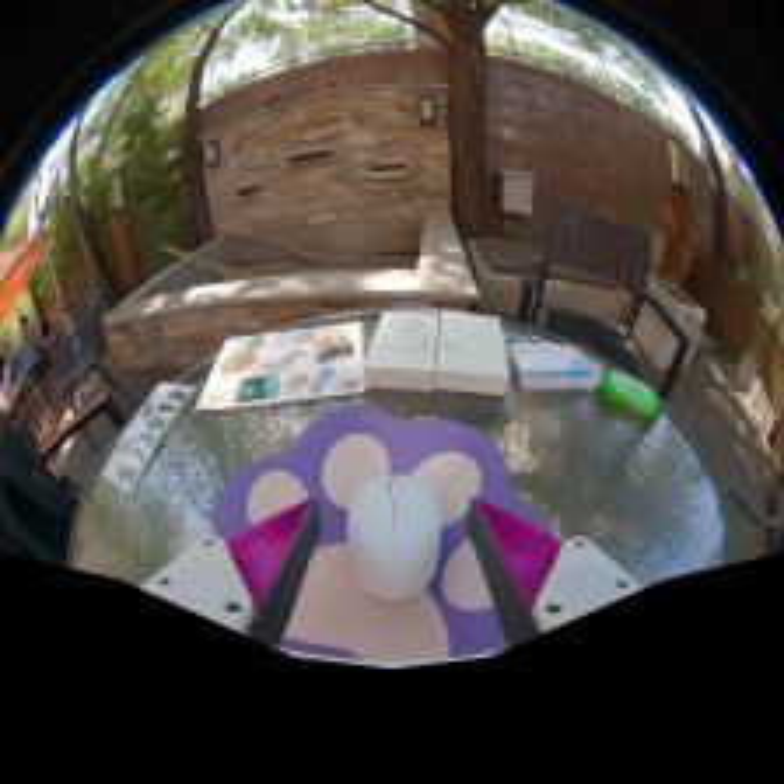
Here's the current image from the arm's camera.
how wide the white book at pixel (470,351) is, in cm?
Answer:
Best guess: 7.5 cm.
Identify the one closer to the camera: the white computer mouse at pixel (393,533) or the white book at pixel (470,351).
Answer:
The nearer one is the white computer mouse.
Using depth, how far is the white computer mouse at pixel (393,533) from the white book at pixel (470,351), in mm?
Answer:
224 mm
